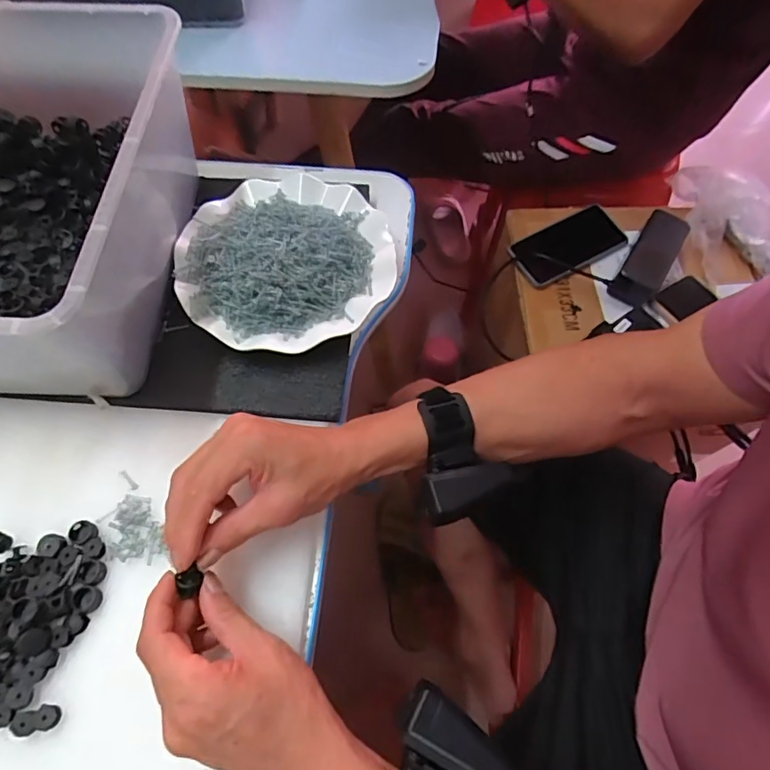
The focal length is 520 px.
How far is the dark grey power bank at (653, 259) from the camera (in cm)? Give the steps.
Opposite edges: (676, 216), (623, 303)
Actual size ≈ 13.6 cm
Apparent size = √((676 - 623)² + (303 - 216)²) = 102 px
Depth = focal length × actual size / apparent size = 520 × 13.6 / 102 = 69.3 cm
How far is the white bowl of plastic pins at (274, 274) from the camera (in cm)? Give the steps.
Opposite edges: (174, 263), (396, 263)
Actual size ≈ 18.8 cm
Apparent size = 396 - 174 = 222 px
Depth = focal length × actual size / apparent size = 520 × 18.8 / 222 = 44.0 cm
